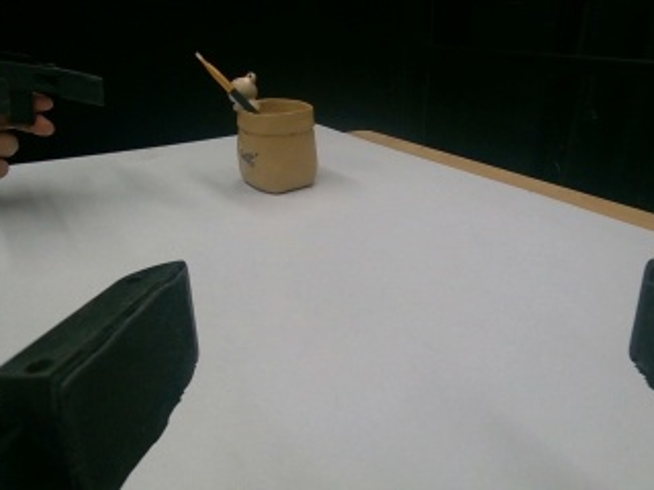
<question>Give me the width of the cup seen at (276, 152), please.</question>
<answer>Roughly 7.5 cm.</answer>
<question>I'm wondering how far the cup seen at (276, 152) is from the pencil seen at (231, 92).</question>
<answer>Looks like 6.8 cm.</answer>
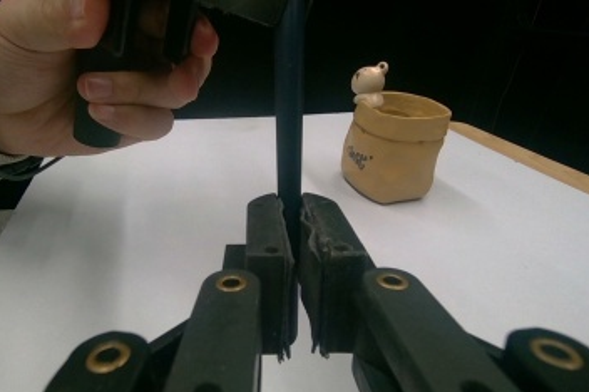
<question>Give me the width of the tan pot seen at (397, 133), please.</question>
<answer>Roughly 7.4 cm.</answer>
